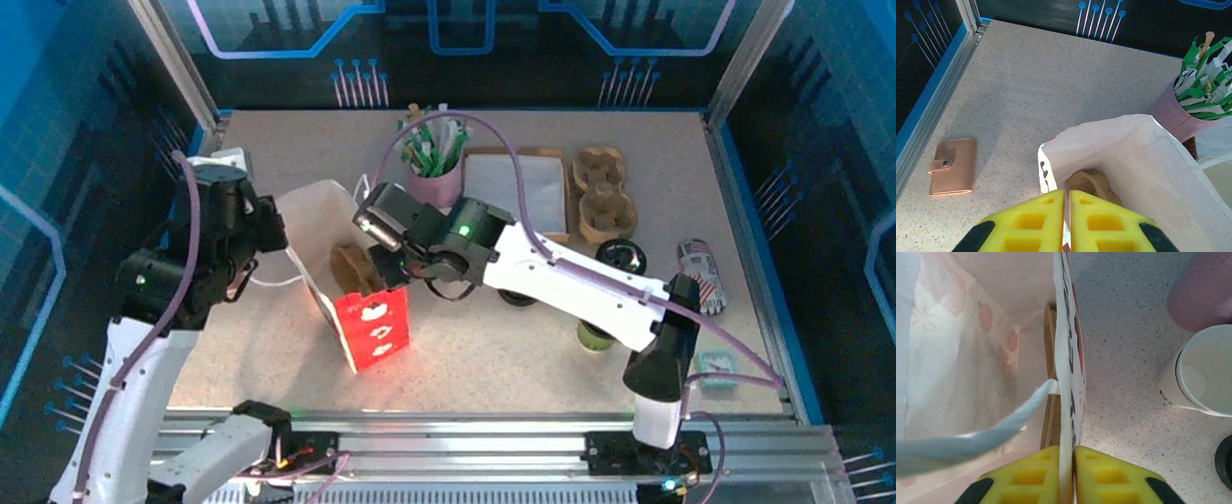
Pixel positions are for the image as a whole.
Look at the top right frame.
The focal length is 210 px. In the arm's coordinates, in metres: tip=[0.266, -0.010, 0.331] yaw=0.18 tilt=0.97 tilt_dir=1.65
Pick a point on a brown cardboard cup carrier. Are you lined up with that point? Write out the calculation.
Brown cardboard cup carrier: at (1090, 183)
Spot straight below the gripper: (1042, 225)
Gap right in the image ≈ 0.073 m
Gap up in the image ≈ 0.061 m
Image right, in the arm's axes = (cos(yaw), sin(yaw)) = (cos(0.18), sin(0.18)) = (0.984, 0.179)
Image up, in the arm's axes = (-sin(yaw), cos(yaw)) = (-0.179, 0.984)
Move = gap right * image right + gap up * image up = 0.073 * (0.984, 0.179) + 0.061 * (-0.179, 0.984) = (0.061, 0.073) m
Goal = tip + move = (0.266, -0.010) + (0.061, 0.073) = (0.327, 0.063) m
Length of the move = sqrt(0.061^2 + 0.073^2) = 0.095 m
Lined up (within 0.02 m)? 0.095 >= 0.02, so no
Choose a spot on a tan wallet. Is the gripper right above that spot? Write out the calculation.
Tan wallet: at (953, 165)
Spot straight below the gripper: (1042, 225)
Gap right in the image ≈ -0.177 m
Gap up in the image ≈ 0.098 m
Image right, in the arm's axes = (cos(yaw), sin(yaw)) = (cos(0.18), sin(0.18)) = (0.984, 0.179)
Image up, in the arm's axes = (-sin(yaw), cos(yaw)) = (-0.179, 0.984)
Move = gap right * image right + gap up * image up = -0.177 * (0.984, 0.179) + 0.098 * (-0.179, 0.984) = (-0.192, 0.065) m
Goal = tip + move = (0.266, -0.010) + (-0.192, 0.065) = (0.074, 0.055) m
Length of the move = sqrt((-0.192)^2 + 0.065^2) = 0.203 m
Lined up (within 0.02 m)? 0.203 >= 0.02, so no
